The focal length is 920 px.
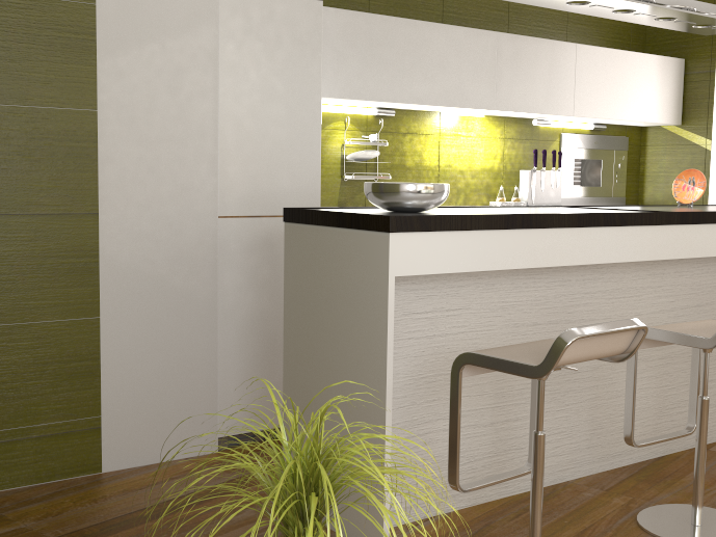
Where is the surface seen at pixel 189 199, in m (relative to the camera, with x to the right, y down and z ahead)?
(-0.72, -0.30, 3.98)

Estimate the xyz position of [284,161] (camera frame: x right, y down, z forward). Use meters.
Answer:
(-0.34, -0.49, 4.24)

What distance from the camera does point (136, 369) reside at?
3.91m

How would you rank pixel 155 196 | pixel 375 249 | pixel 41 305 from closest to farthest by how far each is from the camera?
pixel 375 249
pixel 41 305
pixel 155 196

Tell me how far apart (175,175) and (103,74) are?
1.65ft

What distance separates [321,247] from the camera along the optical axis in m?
3.25

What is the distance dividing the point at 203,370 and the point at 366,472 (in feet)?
8.44

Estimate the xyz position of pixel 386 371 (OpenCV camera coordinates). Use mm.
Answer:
(91, 332, 2974)

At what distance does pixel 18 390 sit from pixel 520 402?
1974mm

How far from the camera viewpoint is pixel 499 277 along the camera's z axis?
351cm

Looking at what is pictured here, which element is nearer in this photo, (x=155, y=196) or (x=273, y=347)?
(x=155, y=196)

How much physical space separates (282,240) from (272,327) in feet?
1.34

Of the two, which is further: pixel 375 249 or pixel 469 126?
pixel 469 126

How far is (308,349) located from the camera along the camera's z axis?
3.36 m

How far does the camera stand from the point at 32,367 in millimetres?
3657

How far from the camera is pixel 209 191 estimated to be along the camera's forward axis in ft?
13.2

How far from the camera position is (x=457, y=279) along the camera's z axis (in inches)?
133

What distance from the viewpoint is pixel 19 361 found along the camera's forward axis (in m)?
3.63

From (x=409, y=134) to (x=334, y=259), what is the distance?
7.19 ft

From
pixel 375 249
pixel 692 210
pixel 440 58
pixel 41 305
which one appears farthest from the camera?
pixel 440 58

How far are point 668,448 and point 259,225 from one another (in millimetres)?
2147

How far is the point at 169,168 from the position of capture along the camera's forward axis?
3.91m

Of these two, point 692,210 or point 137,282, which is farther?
point 692,210
